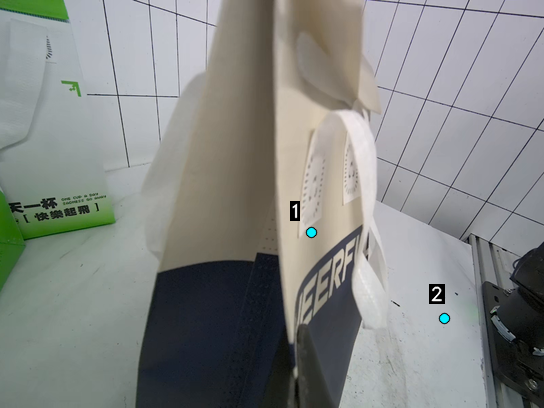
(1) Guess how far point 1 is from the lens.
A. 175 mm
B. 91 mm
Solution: B
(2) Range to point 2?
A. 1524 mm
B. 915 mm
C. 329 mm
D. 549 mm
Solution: C
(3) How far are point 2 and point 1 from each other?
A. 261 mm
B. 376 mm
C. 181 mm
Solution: B
